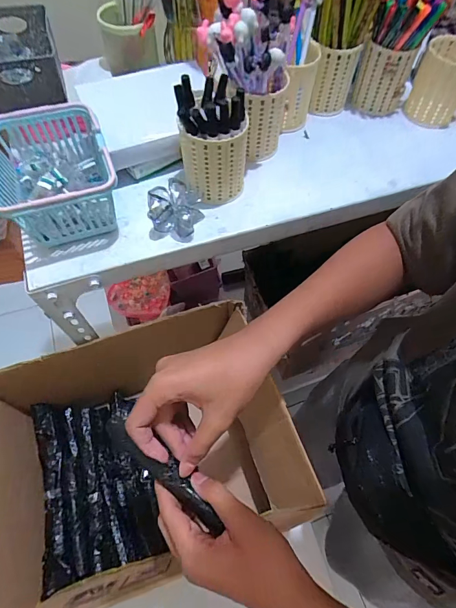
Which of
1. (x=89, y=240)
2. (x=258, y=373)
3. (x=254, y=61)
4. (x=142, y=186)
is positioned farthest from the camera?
(x=142, y=186)

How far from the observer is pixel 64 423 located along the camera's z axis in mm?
655

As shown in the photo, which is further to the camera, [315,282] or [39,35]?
[39,35]

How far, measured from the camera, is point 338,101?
1.949 feet

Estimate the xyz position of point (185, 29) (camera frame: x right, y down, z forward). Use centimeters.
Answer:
(-5.9, -39.4, 53.6)

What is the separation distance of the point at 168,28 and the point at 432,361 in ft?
1.890

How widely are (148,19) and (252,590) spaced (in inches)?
25.97

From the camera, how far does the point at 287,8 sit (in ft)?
1.405

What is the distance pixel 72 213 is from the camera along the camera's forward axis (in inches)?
16.76

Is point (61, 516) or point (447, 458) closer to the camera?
point (447, 458)

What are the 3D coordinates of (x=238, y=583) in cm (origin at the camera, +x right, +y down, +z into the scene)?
(0.9, 22.2, 28.5)

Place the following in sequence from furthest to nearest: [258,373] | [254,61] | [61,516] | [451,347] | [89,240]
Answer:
[61,516]
[89,240]
[254,61]
[451,347]
[258,373]

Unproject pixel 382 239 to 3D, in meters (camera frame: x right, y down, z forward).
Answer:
(0.185, -0.076, 0.424)

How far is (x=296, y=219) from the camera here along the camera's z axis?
496 millimetres

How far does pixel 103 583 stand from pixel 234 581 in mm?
286

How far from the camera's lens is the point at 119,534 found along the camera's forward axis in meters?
0.592

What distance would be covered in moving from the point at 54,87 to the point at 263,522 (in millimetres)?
558

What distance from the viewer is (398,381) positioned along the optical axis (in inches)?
16.70

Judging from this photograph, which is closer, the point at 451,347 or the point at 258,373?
the point at 258,373

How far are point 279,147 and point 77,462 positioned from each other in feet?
1.995

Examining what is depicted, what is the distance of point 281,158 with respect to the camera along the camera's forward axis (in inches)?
21.88

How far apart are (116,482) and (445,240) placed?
2.060ft

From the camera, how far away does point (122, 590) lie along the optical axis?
0.423 meters
